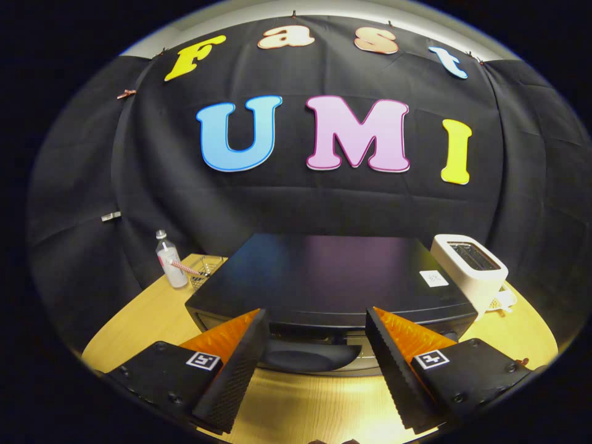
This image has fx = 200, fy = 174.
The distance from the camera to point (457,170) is 23.0 inches.
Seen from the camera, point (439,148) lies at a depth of 22.5 inches.
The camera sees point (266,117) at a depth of 23.7 inches.
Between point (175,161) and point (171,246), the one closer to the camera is point (171,246).
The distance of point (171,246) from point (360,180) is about 24.5 inches.
